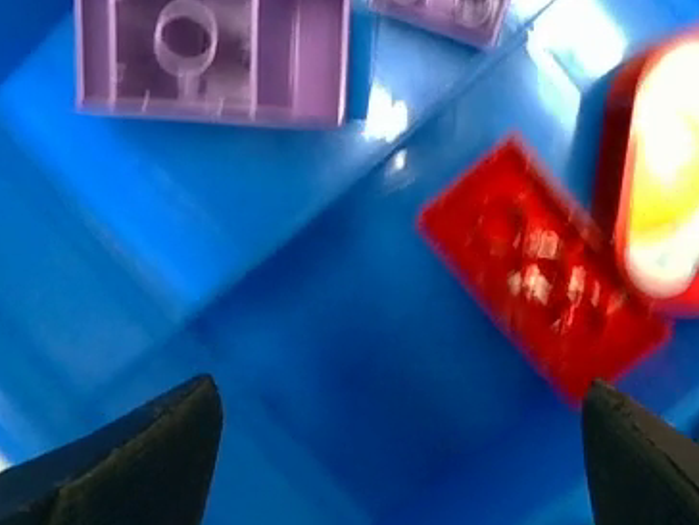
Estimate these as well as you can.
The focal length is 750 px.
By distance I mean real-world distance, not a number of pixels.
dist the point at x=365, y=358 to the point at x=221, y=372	1.7 inches
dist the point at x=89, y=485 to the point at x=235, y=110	3.8 inches
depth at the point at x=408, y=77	7.9 inches
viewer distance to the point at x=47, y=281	7.2 inches
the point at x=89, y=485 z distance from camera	3.8 inches
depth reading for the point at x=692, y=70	6.3 inches
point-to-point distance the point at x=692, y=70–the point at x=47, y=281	6.1 inches
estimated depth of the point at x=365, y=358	8.5 inches
